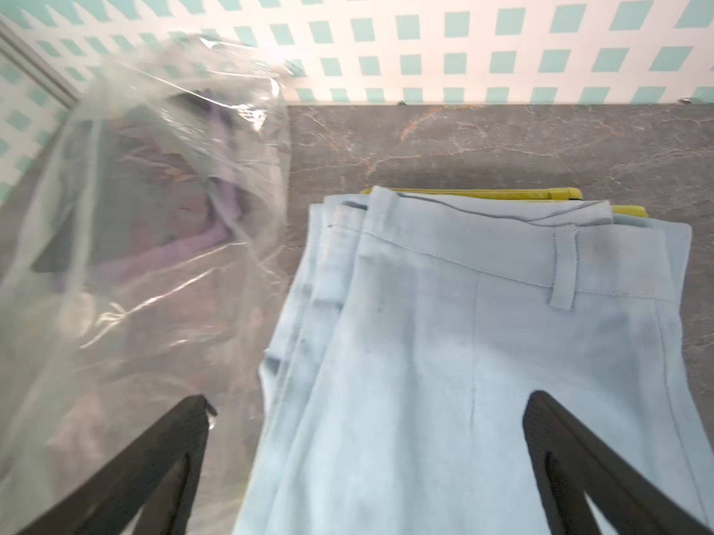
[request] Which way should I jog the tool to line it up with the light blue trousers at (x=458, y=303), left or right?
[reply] Pretty sure it's right.
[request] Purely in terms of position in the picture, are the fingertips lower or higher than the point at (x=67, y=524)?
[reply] In the picture, the fingertips appear higher than the point at (x=67, y=524).
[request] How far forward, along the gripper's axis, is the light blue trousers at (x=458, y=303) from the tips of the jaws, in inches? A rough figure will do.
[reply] It's 5 inches.
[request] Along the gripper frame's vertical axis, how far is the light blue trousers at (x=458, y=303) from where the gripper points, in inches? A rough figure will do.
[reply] It's 2 inches down.
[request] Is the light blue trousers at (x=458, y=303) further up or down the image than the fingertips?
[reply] The light blue trousers at (x=458, y=303) is further up in the image.
